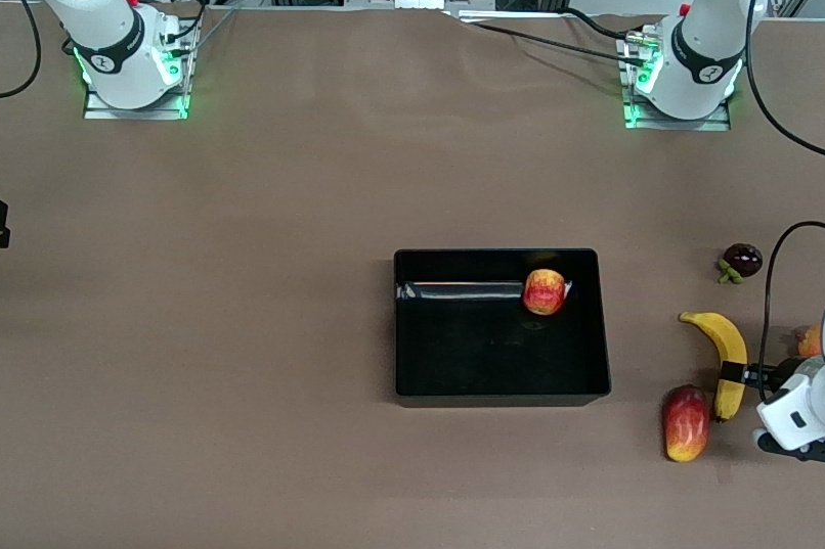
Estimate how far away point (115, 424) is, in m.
1.069
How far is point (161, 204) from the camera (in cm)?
119.7
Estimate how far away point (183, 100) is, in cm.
127.2
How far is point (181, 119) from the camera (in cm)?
125.2
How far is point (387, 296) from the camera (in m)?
1.140
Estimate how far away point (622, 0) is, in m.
2.238
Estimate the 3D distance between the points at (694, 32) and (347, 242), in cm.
68.1
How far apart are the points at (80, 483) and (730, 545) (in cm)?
100.2
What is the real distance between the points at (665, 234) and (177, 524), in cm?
95.2
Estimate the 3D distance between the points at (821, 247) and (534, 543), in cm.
73.3
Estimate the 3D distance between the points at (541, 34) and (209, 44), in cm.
65.7
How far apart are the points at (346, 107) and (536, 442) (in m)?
0.707
